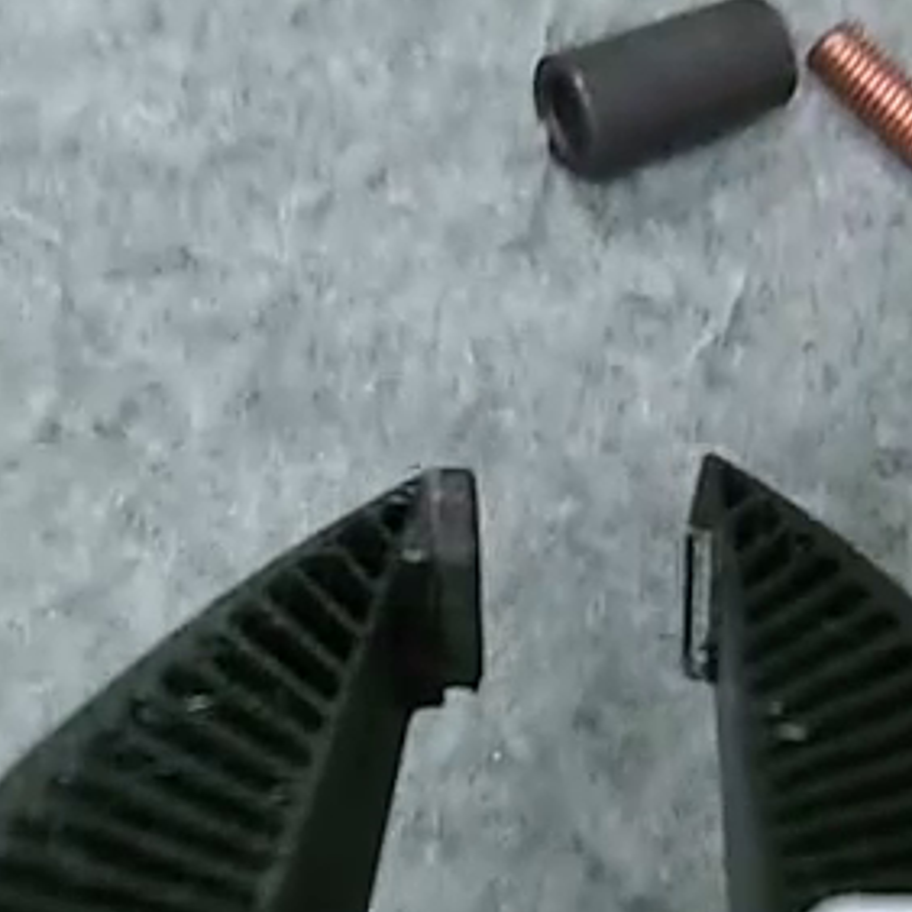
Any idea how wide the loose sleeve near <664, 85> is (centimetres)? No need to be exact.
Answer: roughly 2 cm
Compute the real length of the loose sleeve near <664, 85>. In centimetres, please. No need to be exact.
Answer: roughly 4 cm
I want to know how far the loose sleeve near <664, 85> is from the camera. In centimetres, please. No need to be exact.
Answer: roughly 21 cm
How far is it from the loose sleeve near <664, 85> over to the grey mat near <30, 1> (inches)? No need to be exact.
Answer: roughly 4 in
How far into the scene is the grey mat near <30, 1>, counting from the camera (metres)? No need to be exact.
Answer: roughly 0.22 m
